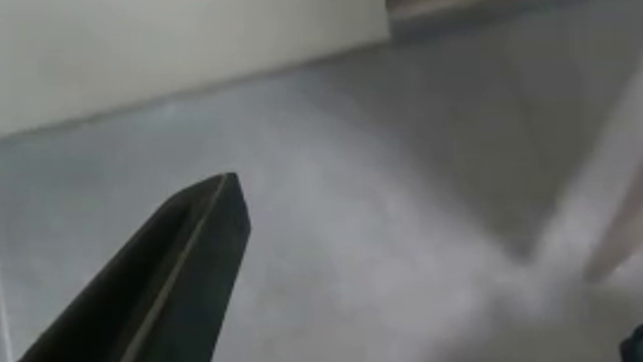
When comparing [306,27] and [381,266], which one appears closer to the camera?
[306,27]

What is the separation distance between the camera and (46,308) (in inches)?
30.96

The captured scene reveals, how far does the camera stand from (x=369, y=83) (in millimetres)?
806

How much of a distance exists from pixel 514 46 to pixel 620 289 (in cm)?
27.7

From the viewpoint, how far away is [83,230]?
0.803 metres

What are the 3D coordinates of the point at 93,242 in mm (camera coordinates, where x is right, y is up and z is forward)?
(-217, -62, 798)

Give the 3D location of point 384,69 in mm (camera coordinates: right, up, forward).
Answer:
(66, 114, 808)

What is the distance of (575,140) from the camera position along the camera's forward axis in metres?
0.763

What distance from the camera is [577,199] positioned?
2.454 feet

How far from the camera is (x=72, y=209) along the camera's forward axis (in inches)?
31.87

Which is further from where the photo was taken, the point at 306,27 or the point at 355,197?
the point at 355,197

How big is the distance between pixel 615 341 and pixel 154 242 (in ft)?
2.123

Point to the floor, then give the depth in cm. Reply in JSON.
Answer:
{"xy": [433, 268], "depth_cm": 75.0}

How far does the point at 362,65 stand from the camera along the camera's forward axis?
2.663 feet

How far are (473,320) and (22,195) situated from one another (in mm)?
458

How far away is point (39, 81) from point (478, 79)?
0.403 m

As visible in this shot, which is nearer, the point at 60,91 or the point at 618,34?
the point at 60,91

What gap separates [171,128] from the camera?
82.1cm
